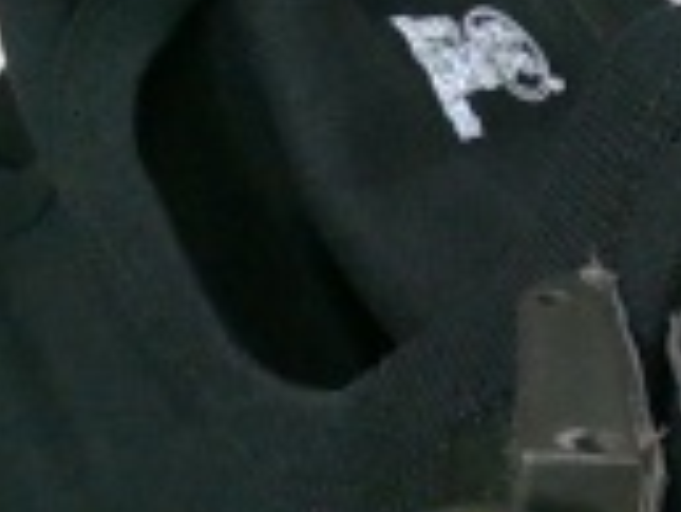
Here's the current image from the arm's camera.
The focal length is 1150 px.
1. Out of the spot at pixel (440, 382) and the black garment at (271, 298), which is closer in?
spot at pixel (440, 382)
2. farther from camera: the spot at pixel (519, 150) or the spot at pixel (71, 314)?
spot at pixel (71, 314)
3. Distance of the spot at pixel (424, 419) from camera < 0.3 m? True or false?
true
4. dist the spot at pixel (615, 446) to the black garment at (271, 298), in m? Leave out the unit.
0.136
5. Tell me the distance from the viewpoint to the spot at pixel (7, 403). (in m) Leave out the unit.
0.293
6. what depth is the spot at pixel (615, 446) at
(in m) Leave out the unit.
0.074
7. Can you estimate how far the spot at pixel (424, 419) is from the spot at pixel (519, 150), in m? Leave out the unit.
0.074
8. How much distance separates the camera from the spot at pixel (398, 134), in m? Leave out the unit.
0.198
